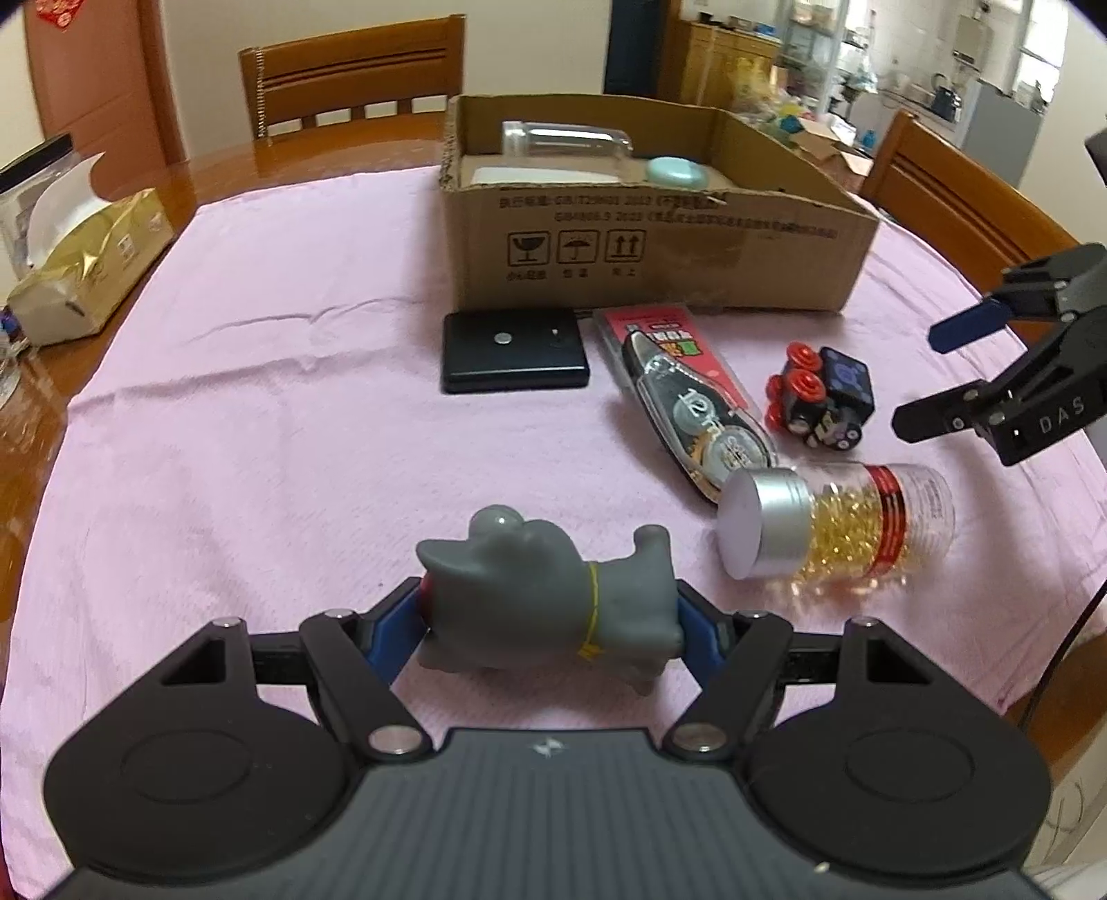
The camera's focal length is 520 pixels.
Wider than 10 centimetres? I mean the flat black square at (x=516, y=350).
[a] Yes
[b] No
b
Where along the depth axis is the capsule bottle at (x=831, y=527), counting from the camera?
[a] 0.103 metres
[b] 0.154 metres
b
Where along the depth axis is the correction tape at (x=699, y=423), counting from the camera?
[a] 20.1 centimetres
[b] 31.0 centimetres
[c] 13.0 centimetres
a
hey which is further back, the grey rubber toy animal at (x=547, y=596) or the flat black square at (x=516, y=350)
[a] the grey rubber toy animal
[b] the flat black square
b
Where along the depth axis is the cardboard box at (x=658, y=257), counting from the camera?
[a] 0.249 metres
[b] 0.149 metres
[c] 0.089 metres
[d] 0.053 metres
a
